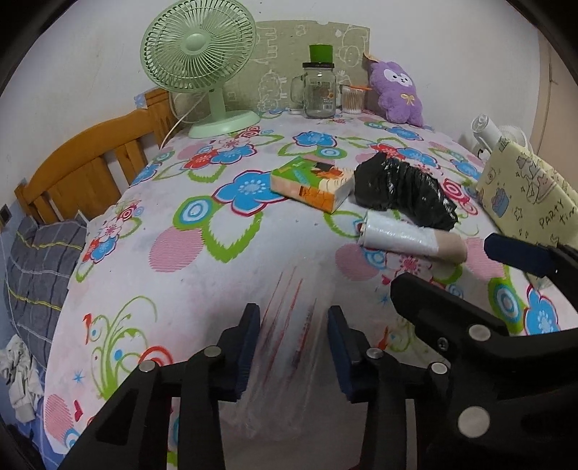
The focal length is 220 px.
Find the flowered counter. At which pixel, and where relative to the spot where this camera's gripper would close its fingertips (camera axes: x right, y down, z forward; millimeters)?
(202, 260), offset (-71, -28, 40)

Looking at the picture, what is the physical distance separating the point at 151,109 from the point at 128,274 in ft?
1.75

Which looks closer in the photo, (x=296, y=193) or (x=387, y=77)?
(x=296, y=193)

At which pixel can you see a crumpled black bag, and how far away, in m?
(405, 192), 0.179 m

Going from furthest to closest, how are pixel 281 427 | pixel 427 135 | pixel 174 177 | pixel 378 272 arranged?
pixel 427 135 > pixel 174 177 > pixel 378 272 > pixel 281 427

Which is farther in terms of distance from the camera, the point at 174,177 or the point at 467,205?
the point at 174,177

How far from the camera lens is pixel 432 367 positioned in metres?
0.06

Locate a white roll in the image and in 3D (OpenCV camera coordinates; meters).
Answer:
(408, 239), at (0.090, -0.010, 0.155)

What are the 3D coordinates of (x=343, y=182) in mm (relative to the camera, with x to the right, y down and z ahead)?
(48, -65, 195)

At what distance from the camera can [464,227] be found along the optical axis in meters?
0.18

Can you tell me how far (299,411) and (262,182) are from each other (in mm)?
227

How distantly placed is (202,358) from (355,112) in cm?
62.9

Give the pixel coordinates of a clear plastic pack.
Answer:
(289, 347)

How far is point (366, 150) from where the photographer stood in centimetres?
30.6

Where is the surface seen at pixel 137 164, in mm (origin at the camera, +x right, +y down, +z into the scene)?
(-481, -275, 534)

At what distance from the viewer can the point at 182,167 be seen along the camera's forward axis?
30.3 centimetres

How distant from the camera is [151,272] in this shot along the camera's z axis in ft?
0.54

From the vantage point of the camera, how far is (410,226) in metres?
0.16

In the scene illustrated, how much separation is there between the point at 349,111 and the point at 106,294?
0.63m

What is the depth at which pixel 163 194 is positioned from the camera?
249mm

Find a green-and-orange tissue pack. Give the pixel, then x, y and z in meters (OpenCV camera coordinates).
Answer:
(311, 183), at (0.018, -0.063, 0.194)

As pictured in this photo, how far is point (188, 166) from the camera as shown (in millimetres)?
304
